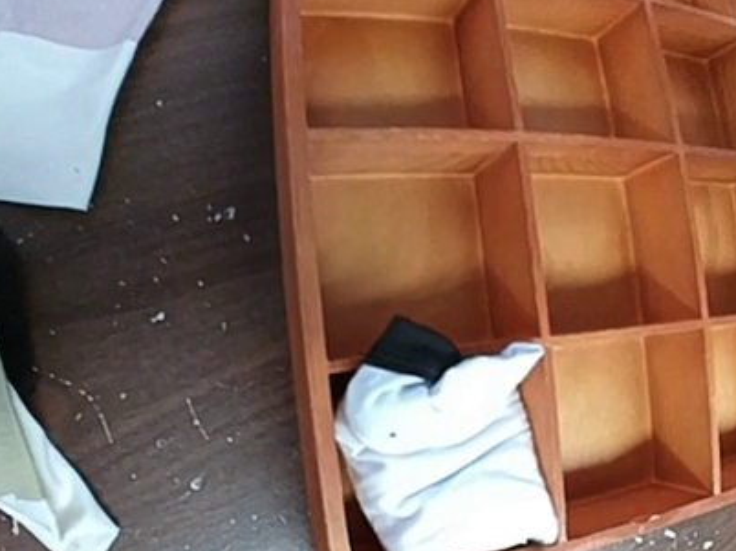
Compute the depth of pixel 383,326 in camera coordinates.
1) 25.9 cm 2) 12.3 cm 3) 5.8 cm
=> 1
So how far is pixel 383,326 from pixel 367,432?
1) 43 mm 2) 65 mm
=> 2
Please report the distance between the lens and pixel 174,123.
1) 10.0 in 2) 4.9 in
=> 1
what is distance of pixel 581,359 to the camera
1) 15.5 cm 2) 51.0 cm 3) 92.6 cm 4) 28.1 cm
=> 4
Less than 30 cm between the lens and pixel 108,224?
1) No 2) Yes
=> 2
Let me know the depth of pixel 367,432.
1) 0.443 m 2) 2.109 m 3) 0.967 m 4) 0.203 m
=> 4
